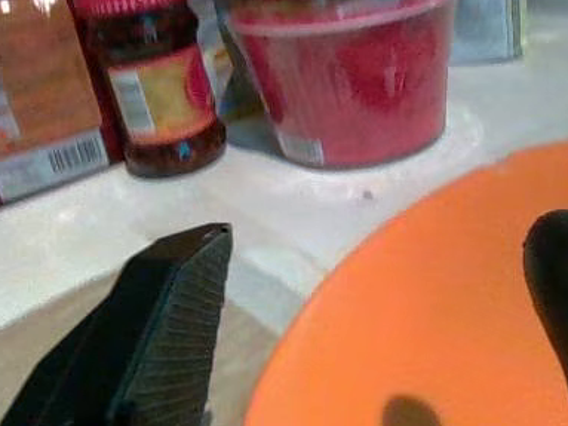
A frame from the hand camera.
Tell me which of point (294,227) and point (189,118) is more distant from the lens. Point (189,118).
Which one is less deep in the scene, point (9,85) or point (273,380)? Point (273,380).
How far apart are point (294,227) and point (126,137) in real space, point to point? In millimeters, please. 128 mm.
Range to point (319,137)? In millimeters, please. 320 mm.
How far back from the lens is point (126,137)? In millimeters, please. 355 mm.
